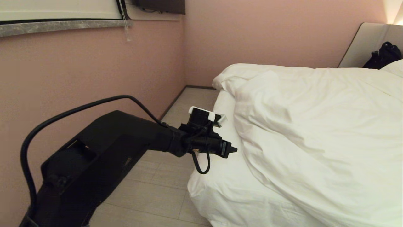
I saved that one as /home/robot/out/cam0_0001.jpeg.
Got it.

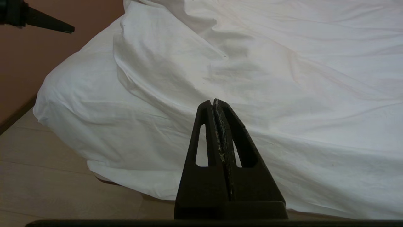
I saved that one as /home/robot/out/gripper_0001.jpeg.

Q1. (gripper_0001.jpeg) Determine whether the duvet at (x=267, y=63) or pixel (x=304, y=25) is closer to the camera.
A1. The duvet at (x=267, y=63) is nearer.

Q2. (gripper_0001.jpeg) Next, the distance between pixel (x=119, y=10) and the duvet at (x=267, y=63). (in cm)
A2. It comes to 213.6 cm.

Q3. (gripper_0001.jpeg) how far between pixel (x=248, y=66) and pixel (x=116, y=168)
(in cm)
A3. approx 44.2 cm

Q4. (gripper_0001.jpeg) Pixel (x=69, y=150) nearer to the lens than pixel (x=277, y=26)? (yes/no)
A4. No

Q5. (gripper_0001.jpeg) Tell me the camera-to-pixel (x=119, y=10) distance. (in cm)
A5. It's about 200.0 cm away.

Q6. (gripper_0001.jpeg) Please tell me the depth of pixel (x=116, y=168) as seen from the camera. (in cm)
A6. It's roughly 55.3 cm from the lens.

